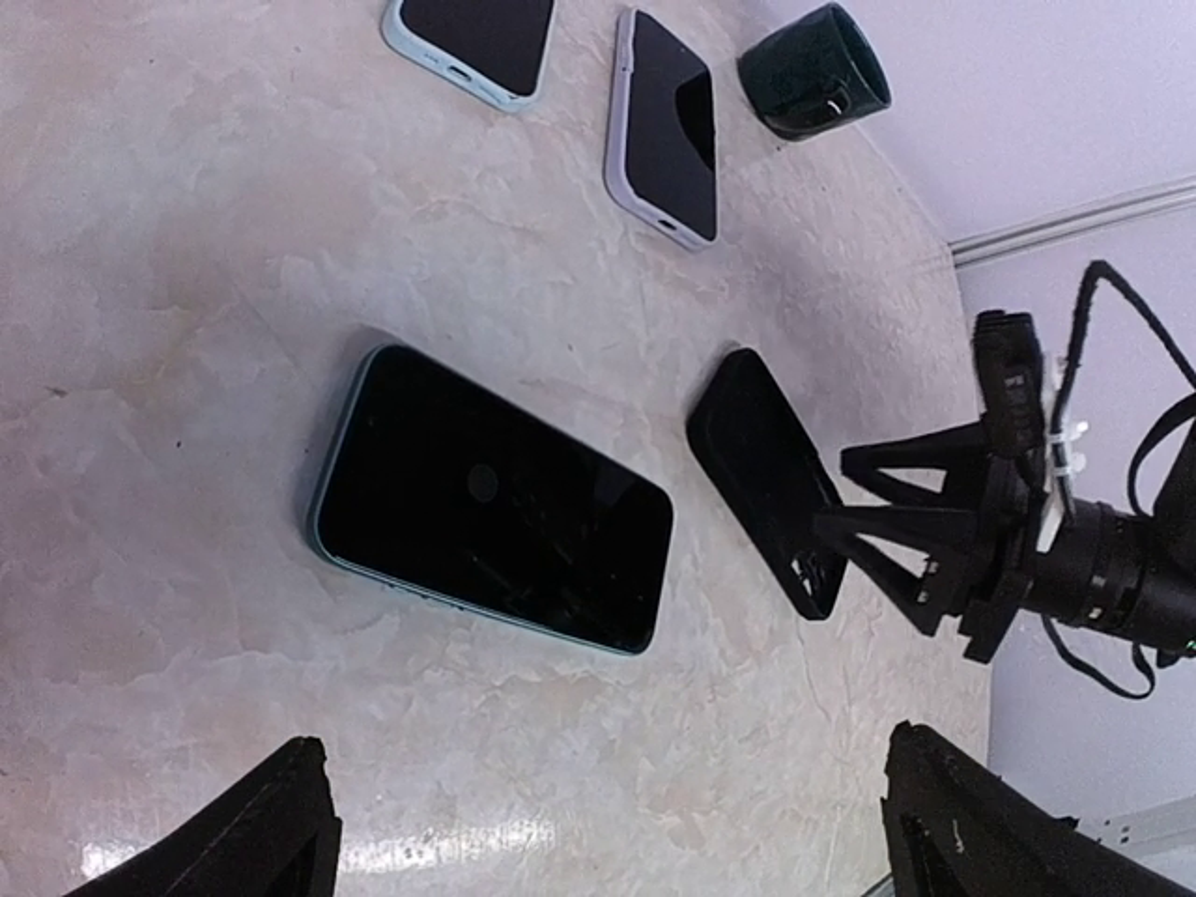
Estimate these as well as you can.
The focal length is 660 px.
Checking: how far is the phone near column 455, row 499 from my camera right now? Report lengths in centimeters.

~20.4 cm

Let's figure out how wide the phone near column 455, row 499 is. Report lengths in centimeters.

~7.0 cm

